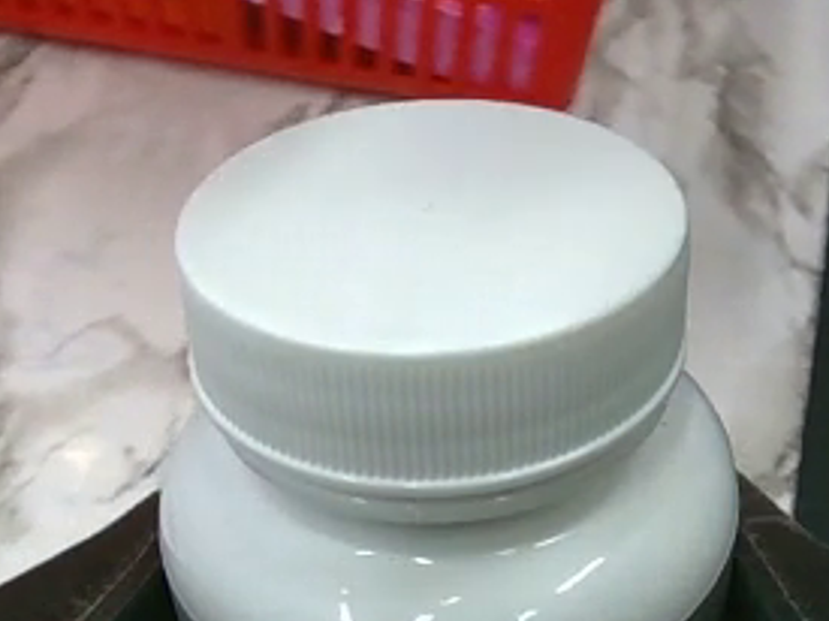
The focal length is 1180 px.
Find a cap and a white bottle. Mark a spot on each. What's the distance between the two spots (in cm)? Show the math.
Cap: at (435, 287), depth: about 8.0 cm
White bottle: at (456, 504), depth: about 8.1 cm
Difference in the image plane: about 1.5 cm
Depth difference = 8.1 - 8.0 = 0.1 cm
Distance = sqrt(difference in the image plane^2 + depth difference^2) = sqrt(1.5^2 + 0.1^2) = 1.5 cm
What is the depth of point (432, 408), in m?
0.076
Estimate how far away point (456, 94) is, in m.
0.453
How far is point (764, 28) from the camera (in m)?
0.523
